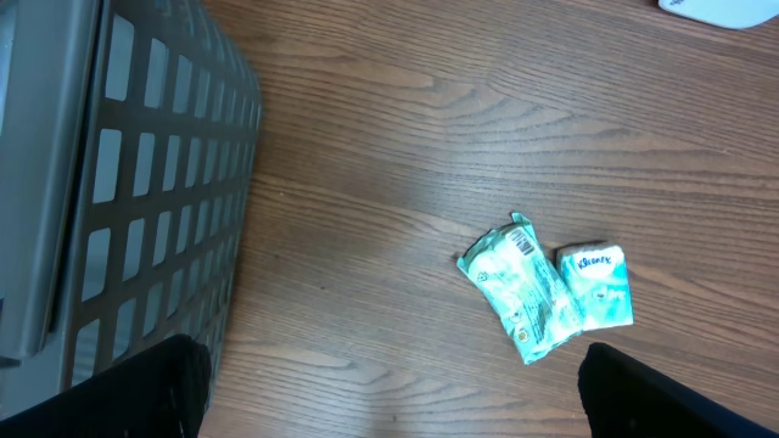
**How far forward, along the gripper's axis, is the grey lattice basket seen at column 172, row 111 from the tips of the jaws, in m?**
The grey lattice basket seen at column 172, row 111: 0.106 meters.

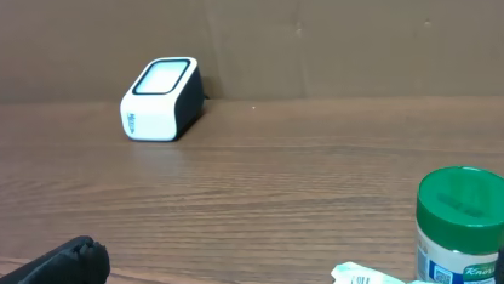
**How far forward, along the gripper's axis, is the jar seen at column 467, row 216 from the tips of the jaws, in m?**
The jar seen at column 467, row 216: 0.126 meters.

